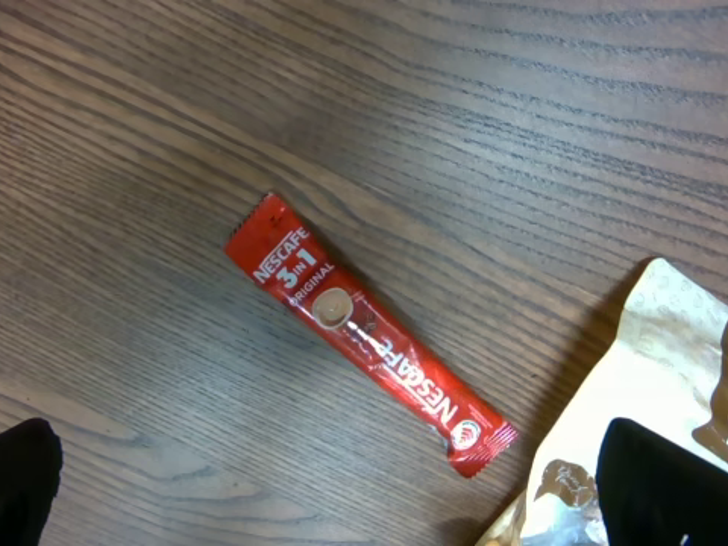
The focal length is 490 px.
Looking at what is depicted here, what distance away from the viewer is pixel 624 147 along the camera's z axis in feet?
0.669

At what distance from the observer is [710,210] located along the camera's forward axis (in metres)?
0.211

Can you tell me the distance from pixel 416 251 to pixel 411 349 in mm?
43

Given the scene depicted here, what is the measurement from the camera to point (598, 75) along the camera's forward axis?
197 mm

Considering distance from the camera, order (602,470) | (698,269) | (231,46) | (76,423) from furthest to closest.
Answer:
(76,423) → (698,269) → (231,46) → (602,470)

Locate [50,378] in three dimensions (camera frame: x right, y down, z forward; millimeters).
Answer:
(-158, 53, 234)

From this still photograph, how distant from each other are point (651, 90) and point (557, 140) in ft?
0.124

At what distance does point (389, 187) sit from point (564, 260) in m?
0.081

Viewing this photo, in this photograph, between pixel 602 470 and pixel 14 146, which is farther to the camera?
pixel 14 146

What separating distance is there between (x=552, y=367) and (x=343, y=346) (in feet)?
0.314

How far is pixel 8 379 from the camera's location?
23.5cm

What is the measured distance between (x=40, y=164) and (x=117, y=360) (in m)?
0.097

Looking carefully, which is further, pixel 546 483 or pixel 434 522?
pixel 434 522

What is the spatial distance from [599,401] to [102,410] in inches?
9.13

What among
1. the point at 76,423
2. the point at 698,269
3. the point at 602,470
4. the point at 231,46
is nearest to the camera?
the point at 602,470

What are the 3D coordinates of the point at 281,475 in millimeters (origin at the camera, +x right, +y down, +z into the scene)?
(-43, 104, 248)

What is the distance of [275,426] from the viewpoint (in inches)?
9.45

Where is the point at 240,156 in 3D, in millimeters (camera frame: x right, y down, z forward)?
(-52, -49, 204)

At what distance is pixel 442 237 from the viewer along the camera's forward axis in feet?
0.702

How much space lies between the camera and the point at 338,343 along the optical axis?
0.216 meters

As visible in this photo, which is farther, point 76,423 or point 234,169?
point 76,423

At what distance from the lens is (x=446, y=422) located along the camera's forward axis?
22.5 cm

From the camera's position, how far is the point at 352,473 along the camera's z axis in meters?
0.247
